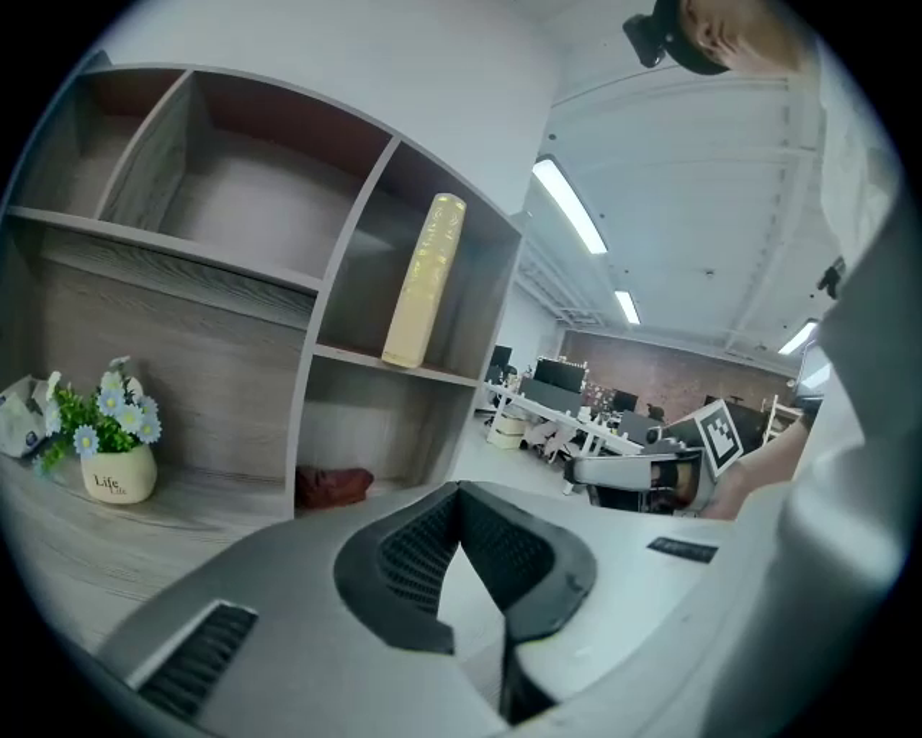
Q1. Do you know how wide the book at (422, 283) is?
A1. Roughly 4.8 cm

